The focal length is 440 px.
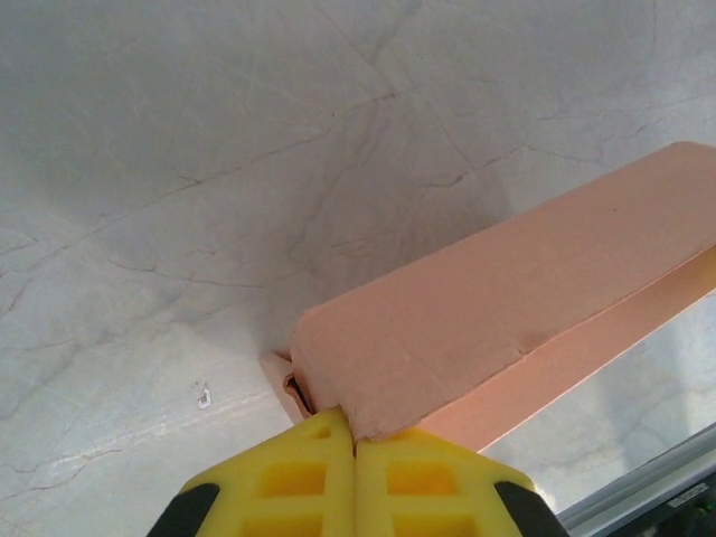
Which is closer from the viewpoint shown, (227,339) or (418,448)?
(418,448)

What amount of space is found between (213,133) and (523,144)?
161 mm

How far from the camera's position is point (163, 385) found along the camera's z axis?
7.17 inches

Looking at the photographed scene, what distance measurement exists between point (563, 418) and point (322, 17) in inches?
10.72

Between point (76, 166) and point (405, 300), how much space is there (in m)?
0.13

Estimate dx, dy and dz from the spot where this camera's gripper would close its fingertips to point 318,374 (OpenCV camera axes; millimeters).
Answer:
(-8, -12, 4)

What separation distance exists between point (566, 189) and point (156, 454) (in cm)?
25.2

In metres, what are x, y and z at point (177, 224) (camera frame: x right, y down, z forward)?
(-0.069, -0.018, 0.175)

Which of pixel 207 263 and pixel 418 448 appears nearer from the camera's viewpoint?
pixel 418 448

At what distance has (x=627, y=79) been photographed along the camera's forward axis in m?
0.26

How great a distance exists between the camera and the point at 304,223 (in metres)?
0.20

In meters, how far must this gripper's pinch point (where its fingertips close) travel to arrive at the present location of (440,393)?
0.02

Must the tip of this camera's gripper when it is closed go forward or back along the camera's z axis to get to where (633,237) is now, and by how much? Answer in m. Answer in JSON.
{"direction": "forward", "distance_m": 0.026}

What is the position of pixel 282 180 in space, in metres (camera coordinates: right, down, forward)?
(-0.030, -0.038, 0.188)

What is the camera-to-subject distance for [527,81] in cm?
23.1

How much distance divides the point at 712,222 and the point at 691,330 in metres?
0.26

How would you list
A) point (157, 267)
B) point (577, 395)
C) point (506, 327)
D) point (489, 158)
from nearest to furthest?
point (506, 327) → point (157, 267) → point (489, 158) → point (577, 395)

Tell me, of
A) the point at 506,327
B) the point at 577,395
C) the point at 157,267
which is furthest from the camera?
the point at 577,395

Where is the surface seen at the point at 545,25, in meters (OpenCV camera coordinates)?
(0.102, -0.129, 0.230)

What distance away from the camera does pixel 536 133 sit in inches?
9.40

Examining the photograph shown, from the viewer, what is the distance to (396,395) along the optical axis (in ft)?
0.27

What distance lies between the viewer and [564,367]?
0.503 ft

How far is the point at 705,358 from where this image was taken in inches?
13.36

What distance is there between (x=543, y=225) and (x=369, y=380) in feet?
0.24

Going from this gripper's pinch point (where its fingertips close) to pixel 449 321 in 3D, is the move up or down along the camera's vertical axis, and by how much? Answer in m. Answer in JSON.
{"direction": "up", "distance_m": 0.024}

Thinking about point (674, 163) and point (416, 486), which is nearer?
point (416, 486)

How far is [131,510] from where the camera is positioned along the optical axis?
0.18 metres
